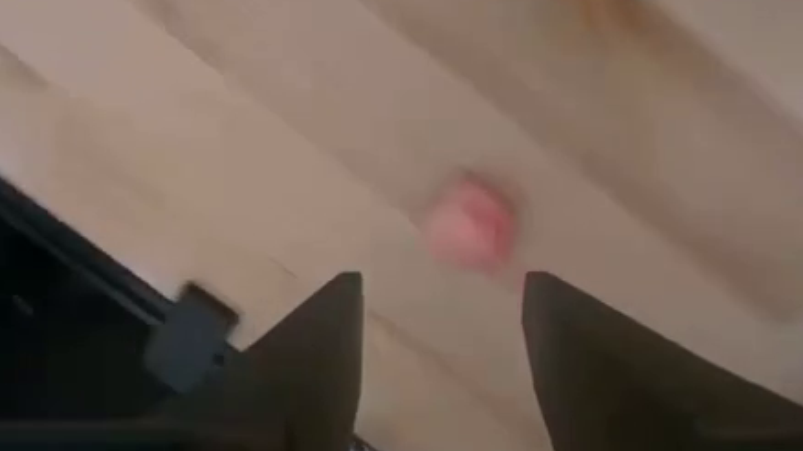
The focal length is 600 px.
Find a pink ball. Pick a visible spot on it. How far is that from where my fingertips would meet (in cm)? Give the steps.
Where the fingertips would meet: at (453, 289), depth ~ 10.9 cm
Pink ball: at (468, 222), depth ~ 19.5 cm
Forward = object depth - fingertip depth = 19.5 - 10.9 = 8.6 cm
Right of the fingertips ~ 1.3 cm
Down from the fingertips ~ -0.7 cm
Straight-line distance = sqrt(forward**2 + right**2 + down**2) = sqrt(8.6**2 + 1.3**2 + (-0.7)**2) = 8.7 cm
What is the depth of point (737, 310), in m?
0.186
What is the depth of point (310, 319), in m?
0.084
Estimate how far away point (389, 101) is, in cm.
18.5
